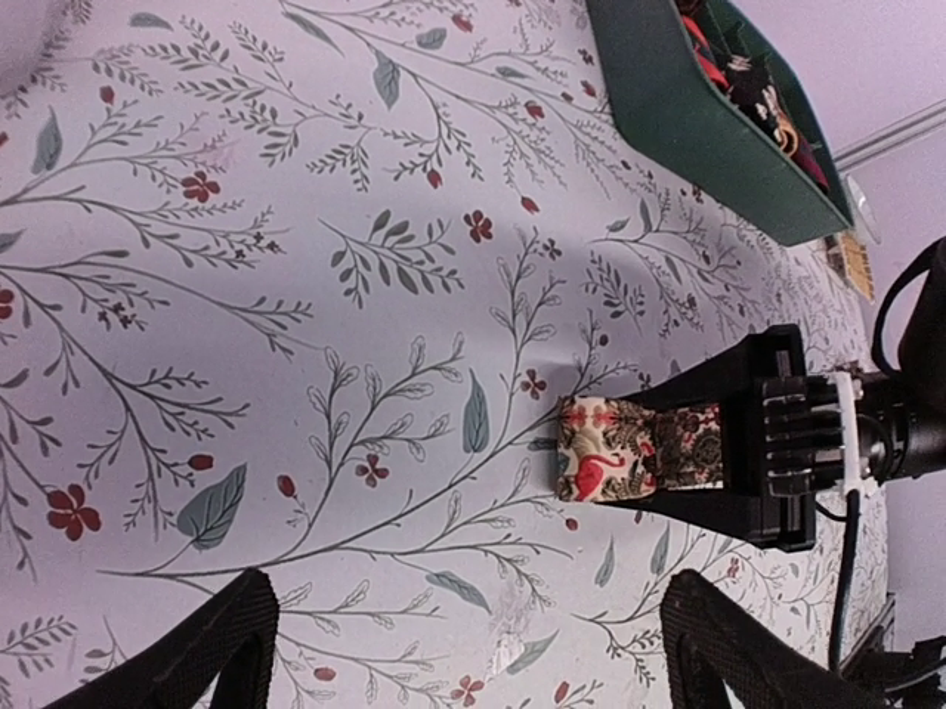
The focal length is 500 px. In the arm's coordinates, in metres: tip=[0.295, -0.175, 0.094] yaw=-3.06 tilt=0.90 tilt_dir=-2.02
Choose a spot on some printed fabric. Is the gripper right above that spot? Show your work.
Printed fabric: at (623, 451)
Where the gripper would land: (337, 554)
Gap right in the image ≈ 0.112 m
Gap up in the image ≈ 0.040 m
Image right, in the arm's axes = (cos(yaw), sin(yaw)) = (cos(-3.06), sin(-3.06)) = (-0.997, -0.082)
Image up, in the arm's axes = (-sin(yaw), cos(yaw)) = (0.082, -0.997)
Move = gap right × image right + gap up × image up = 0.112 × (-0.997, -0.082) + 0.040 × (0.082, -0.997) = (-0.108, -0.049) m
New position = tip + move = (0.295, -0.175) + (-0.108, -0.049) = (0.187, -0.224) m
Distance to move = √((-0.108)² + (-0.049)²) = 0.119 m
Lined up (within 0.02 m)? 0.119 ≥ 0.02, so no
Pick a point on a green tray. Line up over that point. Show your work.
Green tray: at (674, 117)
Where the gripper would land: (337, 554)
Gap right in the image ≈ 0.185 m
Gap up in the image ≈ 0.253 m
Image right, in the arm's axes = (cos(yaw), sin(yaw)) = (cos(-3.06), sin(-3.06)) = (-0.997, -0.082)
Image up, in the arm's axes = (-sin(yaw), cos(yaw)) = (0.082, -0.997)
Move = gap right × image right + gap up × image up = 0.185 × (-0.997, -0.082) + 0.253 × (0.082, -0.997) = (-0.164, -0.267) m
New position = tip + move = (0.295, -0.175) + (-0.164, -0.267) = (0.131, -0.442) m
Distance to move = √((-0.164)² + (-0.267)²) = 0.313 m
Lined up to begin with (within 0.02 m)? 0.313 ≥ 0.02, so no
